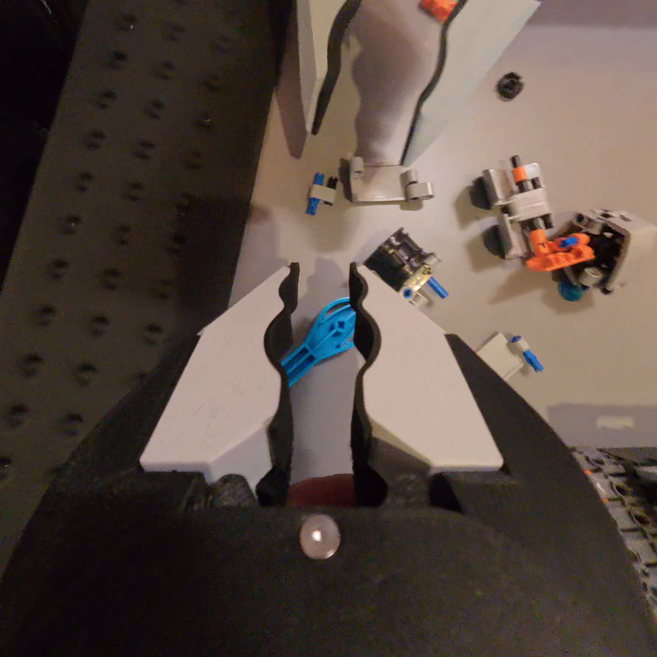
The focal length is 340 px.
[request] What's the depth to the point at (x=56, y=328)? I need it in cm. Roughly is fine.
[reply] The point at (x=56, y=328) sits about 15 cm away.
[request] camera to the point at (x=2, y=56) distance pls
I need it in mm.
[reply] I'd estimate 137 mm.
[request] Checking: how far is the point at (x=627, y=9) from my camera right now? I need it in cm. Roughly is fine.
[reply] The camera is 23 cm from the point at (x=627, y=9).
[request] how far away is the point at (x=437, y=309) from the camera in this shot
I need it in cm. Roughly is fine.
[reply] 20 cm, roughly.
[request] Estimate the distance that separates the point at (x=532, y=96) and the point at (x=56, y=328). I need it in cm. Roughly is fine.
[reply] ~31 cm
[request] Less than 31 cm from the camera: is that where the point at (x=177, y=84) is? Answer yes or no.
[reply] yes
